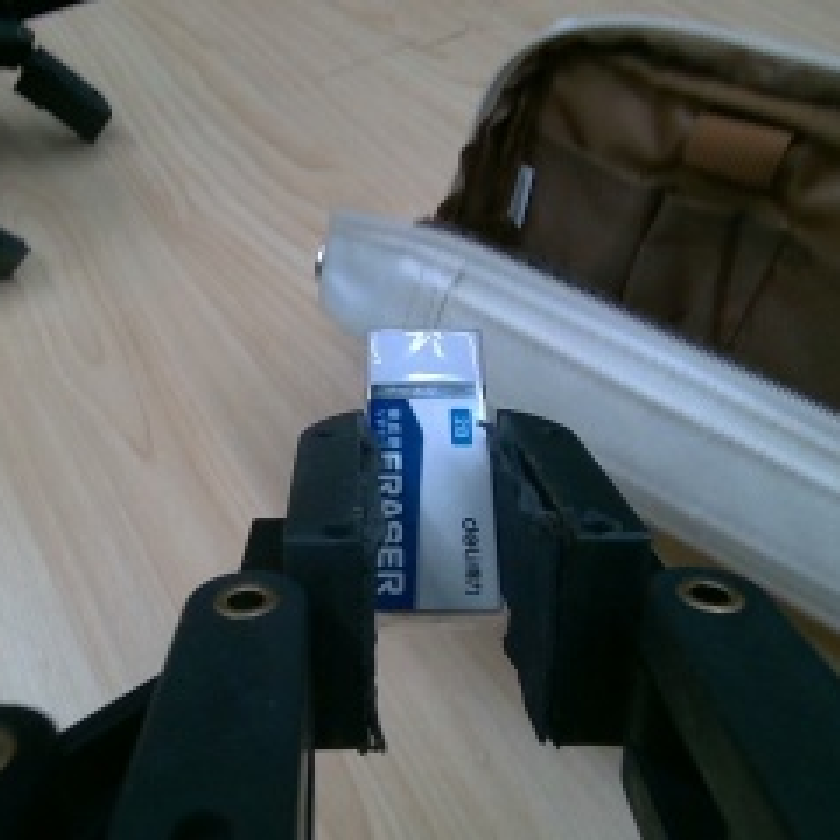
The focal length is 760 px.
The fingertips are 4 in off the table.
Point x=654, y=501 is 3 in above the table.
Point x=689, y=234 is 2 in above the table.
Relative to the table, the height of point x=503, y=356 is 3 in.
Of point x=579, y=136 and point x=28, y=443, point x=579, y=136 is higher.
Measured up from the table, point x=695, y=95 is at 4 in.
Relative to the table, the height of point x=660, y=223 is 2 in.
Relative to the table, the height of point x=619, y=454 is 3 in.
